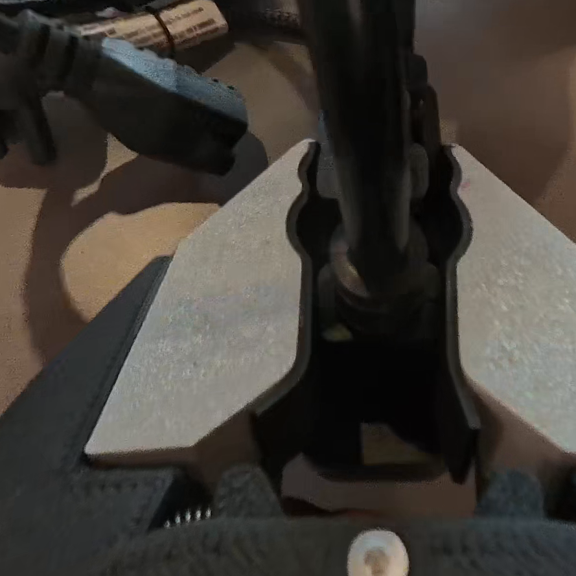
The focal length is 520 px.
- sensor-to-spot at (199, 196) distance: 18.4 centimetres
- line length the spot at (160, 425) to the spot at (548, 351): 5.4 centimetres
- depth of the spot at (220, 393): 7.6 centimetres
